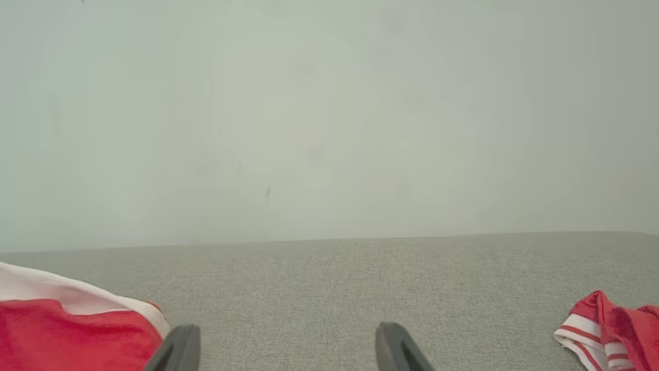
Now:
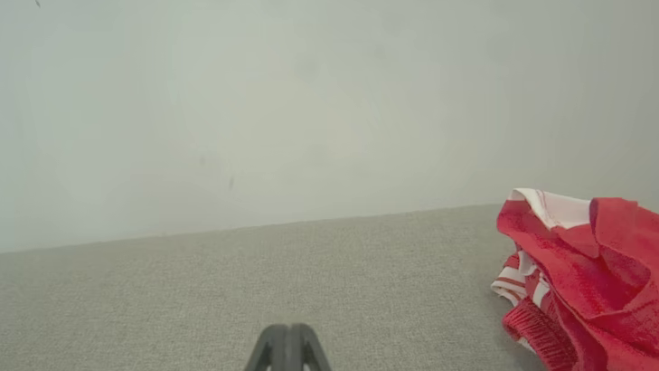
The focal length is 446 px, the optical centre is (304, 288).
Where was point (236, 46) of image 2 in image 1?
[282, 51]
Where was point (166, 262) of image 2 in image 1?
[194, 278]
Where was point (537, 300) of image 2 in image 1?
[616, 366]
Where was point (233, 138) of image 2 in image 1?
[273, 147]
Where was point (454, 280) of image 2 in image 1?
[509, 323]
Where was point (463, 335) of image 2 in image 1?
out of view
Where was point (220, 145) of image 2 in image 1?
[258, 153]
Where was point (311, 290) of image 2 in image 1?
[347, 322]
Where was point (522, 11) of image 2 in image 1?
[595, 22]
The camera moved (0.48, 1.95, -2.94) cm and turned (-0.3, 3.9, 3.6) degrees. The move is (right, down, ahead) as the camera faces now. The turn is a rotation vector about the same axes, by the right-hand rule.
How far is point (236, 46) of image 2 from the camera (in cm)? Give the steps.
Match in image 1: (282, 51)
Lens distortion: small
Without the rotation = (282, 51) rotated by (0.3, -3.9, -3.6) degrees = (236, 49)
Shift in y = 49 - 46 = 3 px, too small to triangulate
Depth by eye ≈ 50.3 cm
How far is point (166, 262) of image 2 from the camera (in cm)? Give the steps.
Match in image 1: (194, 278)
Lens distortion: small
Without the rotation = (194, 278) rotated by (0.3, -3.9, -3.6) degrees = (161, 283)
Shift in y = 283 - 262 = 21 px
Pixels from centre = 283 - 288 = -5 px
Depth = (focal length × move down - pixels from centre × move ahead) / shift = (446 × 1.95 - (-5) × (-2.94)) / 21 = (869.7 - 14.7) / 21 = 855 / 21 = 40.7 cm
